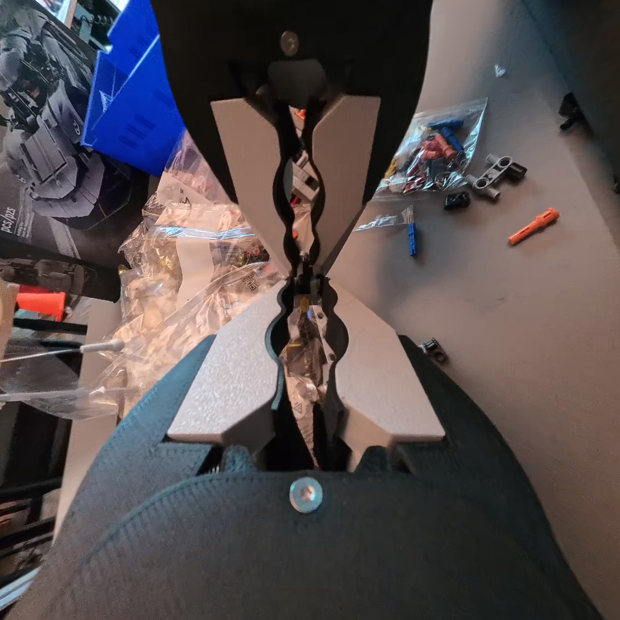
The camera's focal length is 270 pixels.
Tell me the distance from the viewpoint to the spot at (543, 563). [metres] 0.045 metres
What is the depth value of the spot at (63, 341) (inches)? 43.0 inches
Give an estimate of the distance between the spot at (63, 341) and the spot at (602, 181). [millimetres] 1522 millimetres
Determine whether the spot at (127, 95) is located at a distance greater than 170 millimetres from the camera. yes
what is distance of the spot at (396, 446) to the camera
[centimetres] 6.2 centimetres
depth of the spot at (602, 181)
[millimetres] 143 millimetres
